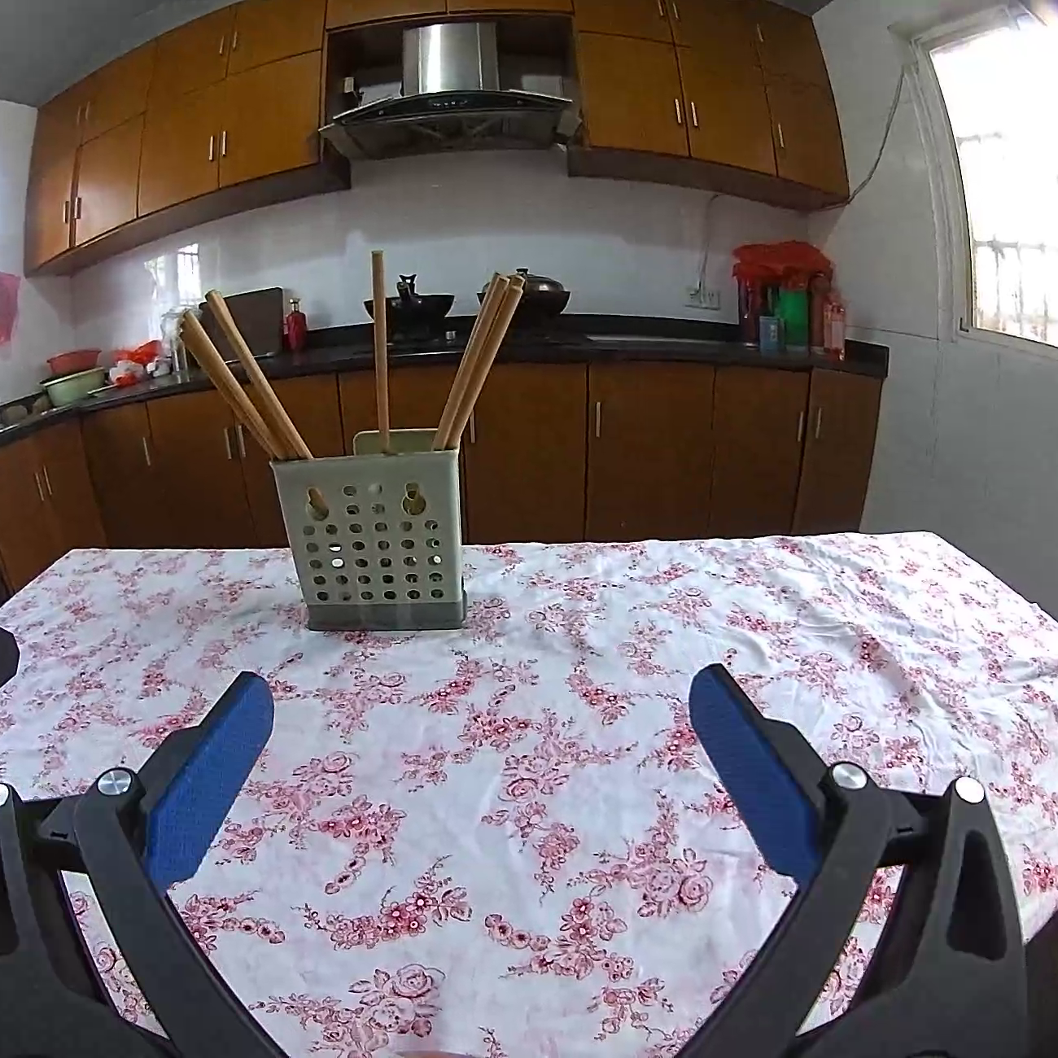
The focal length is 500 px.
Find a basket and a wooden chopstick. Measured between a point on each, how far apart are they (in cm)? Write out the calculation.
Basket: pixel (372, 523), depth ≈ 33.5 cm
Wooden chopstick: pixel (513, 295), depth ≈ 24.7 cm
Gap in the image plane ≈ 15.1 cm
Depth gap = 33.5 − 24.7 = 8.8 cm
Straight-line distance = √(gap in the image plane² + depth gap²) = √(15.1² + 8.8²) = 17.5 cm
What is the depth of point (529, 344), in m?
1.390
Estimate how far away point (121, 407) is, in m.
1.401
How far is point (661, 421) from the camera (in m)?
1.419
